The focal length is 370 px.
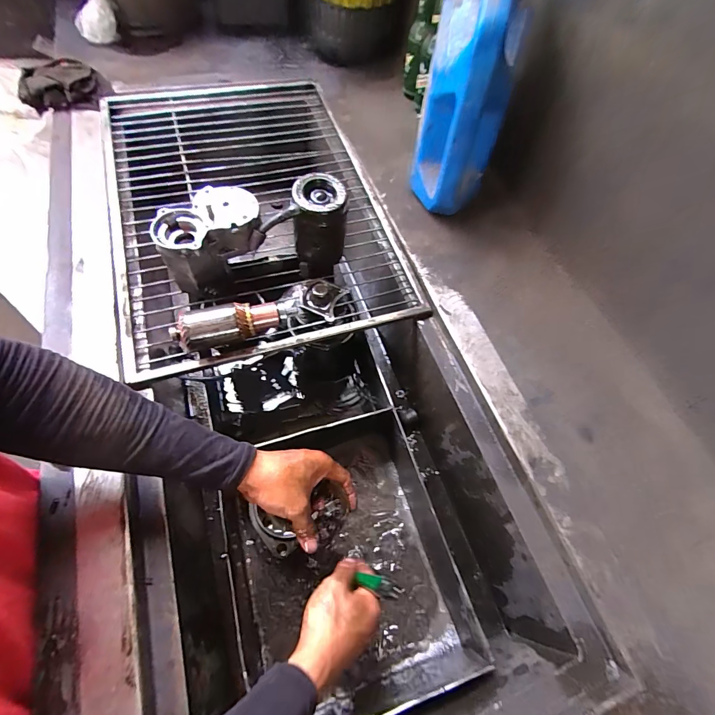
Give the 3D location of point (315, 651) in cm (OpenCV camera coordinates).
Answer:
(-3.9, 27.4, 34.6)

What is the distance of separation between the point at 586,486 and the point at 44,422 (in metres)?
0.562

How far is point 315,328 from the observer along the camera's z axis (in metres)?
0.541

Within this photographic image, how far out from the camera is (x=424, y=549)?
1.880 ft

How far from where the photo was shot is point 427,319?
57.7 centimetres

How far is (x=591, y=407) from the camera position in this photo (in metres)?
0.487

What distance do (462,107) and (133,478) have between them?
2.016 feet

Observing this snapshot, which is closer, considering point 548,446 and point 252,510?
point 548,446

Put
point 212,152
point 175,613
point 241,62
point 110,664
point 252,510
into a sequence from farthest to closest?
point 241,62 > point 212,152 > point 252,510 > point 175,613 > point 110,664

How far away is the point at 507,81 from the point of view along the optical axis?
48.7 cm

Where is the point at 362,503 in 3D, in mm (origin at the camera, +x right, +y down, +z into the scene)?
(7, 236, 599)

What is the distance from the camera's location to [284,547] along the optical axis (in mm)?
522

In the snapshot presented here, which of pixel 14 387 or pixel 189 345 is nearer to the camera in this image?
pixel 14 387

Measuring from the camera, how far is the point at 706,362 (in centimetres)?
44.1

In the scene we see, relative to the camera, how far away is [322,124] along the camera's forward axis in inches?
29.95

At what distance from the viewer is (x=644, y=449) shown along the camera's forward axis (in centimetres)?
46.5

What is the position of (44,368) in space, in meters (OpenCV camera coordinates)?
(-0.259, 0.009, 0.307)

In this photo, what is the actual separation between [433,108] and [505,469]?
524 mm

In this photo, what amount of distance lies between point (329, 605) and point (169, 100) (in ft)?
3.073

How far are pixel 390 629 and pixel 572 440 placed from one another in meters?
0.363

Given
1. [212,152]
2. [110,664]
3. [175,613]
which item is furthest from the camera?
[212,152]

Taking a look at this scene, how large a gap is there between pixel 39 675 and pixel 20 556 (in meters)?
0.103

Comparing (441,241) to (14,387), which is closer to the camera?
(14,387)
